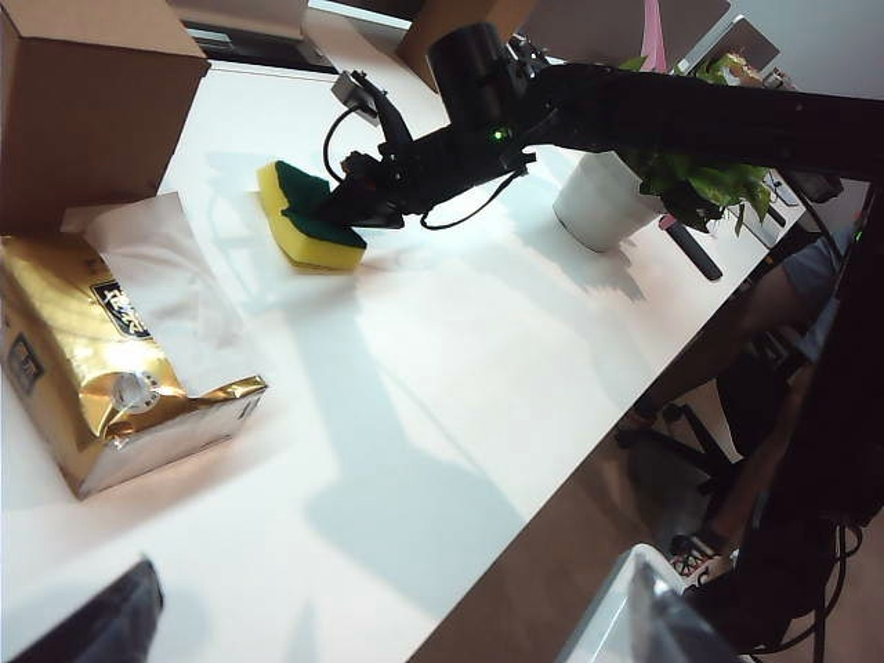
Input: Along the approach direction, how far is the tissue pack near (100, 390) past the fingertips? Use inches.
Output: ~7.6in
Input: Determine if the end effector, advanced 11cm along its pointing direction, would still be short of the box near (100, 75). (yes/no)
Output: yes
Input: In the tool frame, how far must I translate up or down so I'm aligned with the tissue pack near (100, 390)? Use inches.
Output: down: 3.8in
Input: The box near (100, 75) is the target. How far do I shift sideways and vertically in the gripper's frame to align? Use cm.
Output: left: 16.1cm; up: 4.2cm
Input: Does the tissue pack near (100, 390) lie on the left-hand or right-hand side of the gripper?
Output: left
